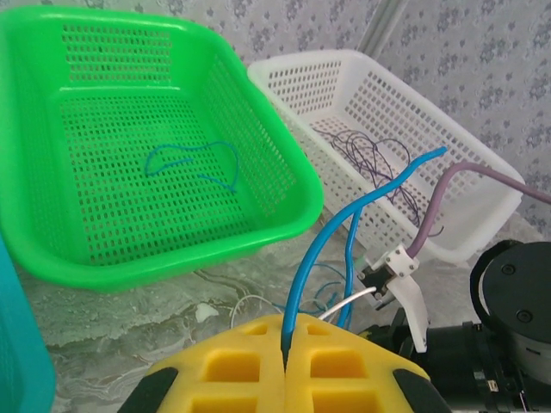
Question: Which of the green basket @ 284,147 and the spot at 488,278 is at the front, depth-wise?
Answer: the spot at 488,278

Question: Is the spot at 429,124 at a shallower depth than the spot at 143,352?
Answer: no

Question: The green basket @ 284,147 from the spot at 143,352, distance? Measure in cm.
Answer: about 24.0 centimetres

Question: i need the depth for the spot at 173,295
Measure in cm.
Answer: about 32.8 centimetres

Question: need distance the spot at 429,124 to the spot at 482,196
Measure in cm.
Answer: about 13.7 centimetres

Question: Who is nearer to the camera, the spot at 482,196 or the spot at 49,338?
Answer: the spot at 49,338

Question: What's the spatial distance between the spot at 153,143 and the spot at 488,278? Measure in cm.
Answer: about 39.4 centimetres

